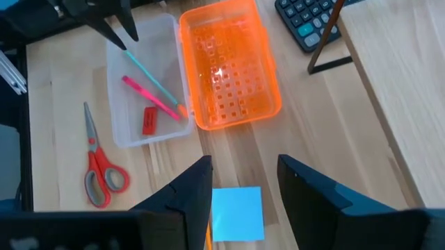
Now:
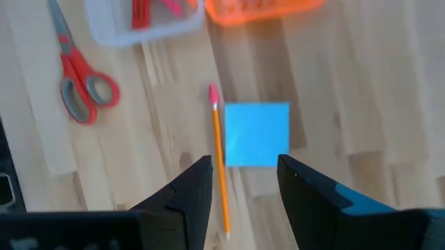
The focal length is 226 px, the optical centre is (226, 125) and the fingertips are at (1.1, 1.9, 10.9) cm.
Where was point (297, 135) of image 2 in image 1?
[269, 212]
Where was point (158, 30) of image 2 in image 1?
[161, 136]
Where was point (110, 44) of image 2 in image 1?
[125, 146]
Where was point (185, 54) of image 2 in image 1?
[181, 150]
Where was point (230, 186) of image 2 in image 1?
out of view
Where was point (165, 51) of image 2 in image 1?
[165, 148]
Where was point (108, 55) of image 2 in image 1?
[124, 151]
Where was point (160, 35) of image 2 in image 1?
[162, 139]
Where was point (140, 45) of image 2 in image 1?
[148, 144]
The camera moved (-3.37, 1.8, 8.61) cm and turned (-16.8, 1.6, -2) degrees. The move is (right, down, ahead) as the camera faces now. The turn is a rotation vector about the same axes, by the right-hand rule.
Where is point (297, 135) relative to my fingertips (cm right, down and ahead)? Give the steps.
Same point in image 1: (269, 212)
Lens distortion: small
Corrected for the turn = (269, 212) rotated by (16.8, -1.6, 2) degrees = (258, 143)
Shift in x = 258 - 297 = -39 px
Pixels from centre = 258 - 226 = 32 px
Depth = (focal length * move right - pixels from centre * move ahead) / shift = (226 * (-3.37) - 32 * 8.61) / (-39) = (-761.62 - 275.52) / (-39) = -1037.14 / (-39) = 26.6 cm
Right of the camera = (x - centre x) * depth / focal length = (297 - 226) * 26.6 / 226 = 8.4 cm
Down from the camera = (y - centre y) * depth / focal length = (135 - 125) * 26.6 / 226 = 1.2 cm
From the fingertips = (right, down, depth) - fingertips = (8.4, 1.2, 26.6) - (1.1, 1.9, 10.9) = (7.3, -0.7, 15.7) cm
Between the fingers? no
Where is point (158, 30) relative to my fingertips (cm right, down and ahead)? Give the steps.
Same point in image 1: (161, 136)
Lens distortion: small
Corrected for the turn = (161, 136) rotated by (16.8, -1.6, 2) degrees = (153, 66)
Shift in y = 66 - 30 = 36 px
Pixels from centre = 66 - 125 = -59 px
Depth = (focal length * move down - pixels from centre * move ahead) / shift = (226 * 1.8 - (-59) * 8.61) / 36 = (406.8 - (-507.99)) / 36 = 914.79 / 36 = 25.4 cm
Right of the camera = (x - centre x) * depth / focal length = (158 - 226) * 25.4 / 226 = -7.6 cm
Down from the camera = (y - centre y) * depth / focal length = (30 - 125) * 25.4 / 226 = -10.7 cm
From the fingertips = (right, down, depth) - fingertips = (-7.6, -10.7, 25.4) - (1.1, 1.9, 10.9) = (-8.7, -12.6, 14.5) cm
Between the fingers? no
